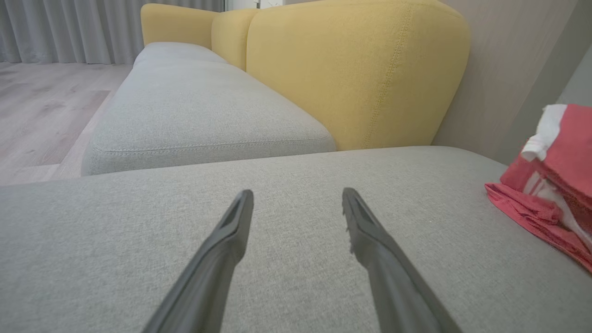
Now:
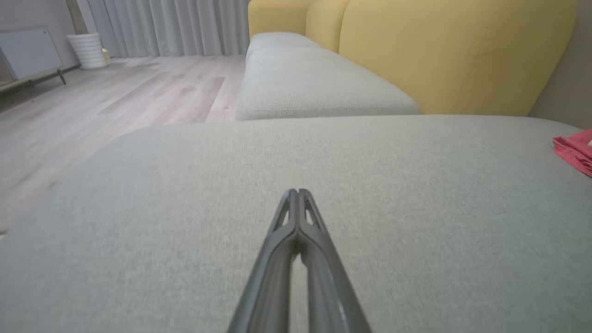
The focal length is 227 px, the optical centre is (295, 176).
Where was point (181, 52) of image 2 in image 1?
[53, 59]
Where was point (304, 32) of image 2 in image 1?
[209, 45]
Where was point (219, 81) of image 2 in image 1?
[101, 96]
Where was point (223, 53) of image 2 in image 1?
[112, 62]
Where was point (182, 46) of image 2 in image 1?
[55, 51]
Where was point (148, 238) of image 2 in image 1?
out of view
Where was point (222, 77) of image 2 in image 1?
[106, 91]
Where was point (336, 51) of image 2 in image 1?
[243, 68]
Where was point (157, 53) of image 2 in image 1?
[17, 59]
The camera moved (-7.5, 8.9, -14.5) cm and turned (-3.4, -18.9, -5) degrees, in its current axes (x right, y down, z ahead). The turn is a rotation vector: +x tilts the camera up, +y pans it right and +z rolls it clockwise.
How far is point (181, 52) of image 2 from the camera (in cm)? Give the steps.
Match in image 1: (53, 59)
Lens distortion: too large to triangulate
Depth ~ 324.2 cm
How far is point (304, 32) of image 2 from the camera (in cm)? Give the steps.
Match in image 1: (209, 45)
Lens distortion: small
Corrected for the turn = (209, 45) rotated by (3.4, 18.9, 5) degrees = (298, 31)
Shift in x = 298 - 304 = -6 px, too small to triangulate
Depth ~ 250.1 cm
